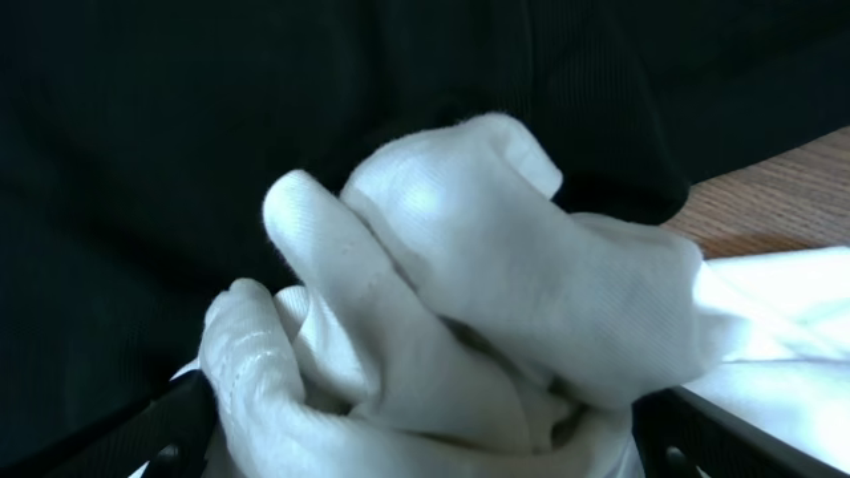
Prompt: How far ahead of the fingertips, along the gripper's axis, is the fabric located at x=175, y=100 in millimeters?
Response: About 35 millimeters

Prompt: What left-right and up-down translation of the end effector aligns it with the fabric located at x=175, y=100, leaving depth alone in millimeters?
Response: Left by 59 millimeters / up by 57 millimeters

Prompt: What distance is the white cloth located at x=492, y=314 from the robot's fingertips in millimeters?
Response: About 29 millimeters

